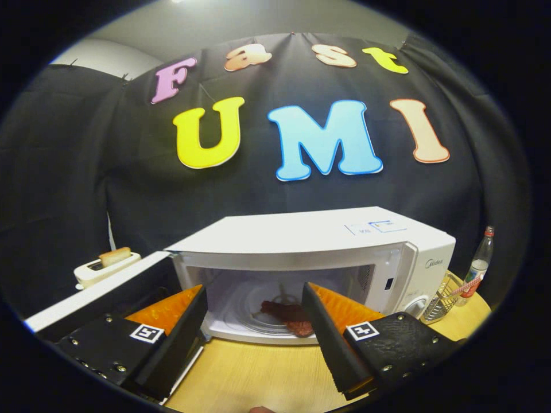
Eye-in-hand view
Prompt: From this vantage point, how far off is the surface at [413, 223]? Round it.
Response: Roughly 24 centimeters.

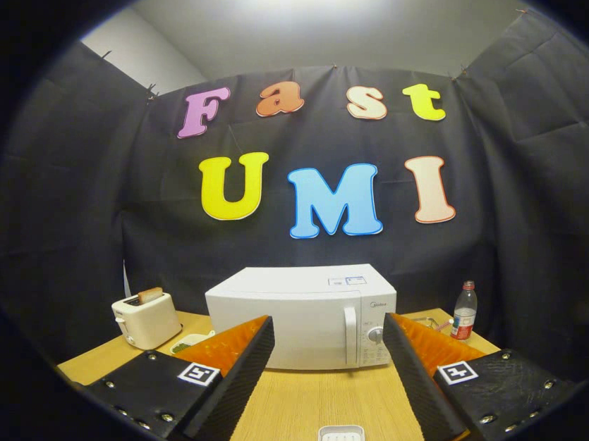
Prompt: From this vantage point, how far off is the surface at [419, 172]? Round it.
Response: Roughly 77 centimeters.

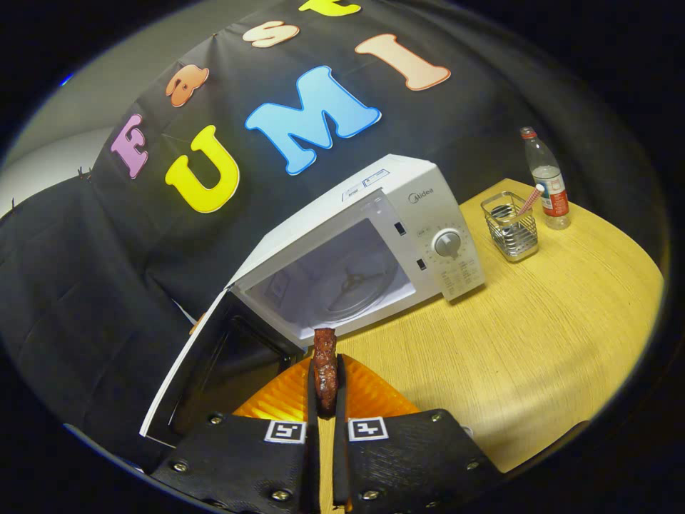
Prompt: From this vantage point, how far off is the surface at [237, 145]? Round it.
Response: Roughly 64 centimeters.

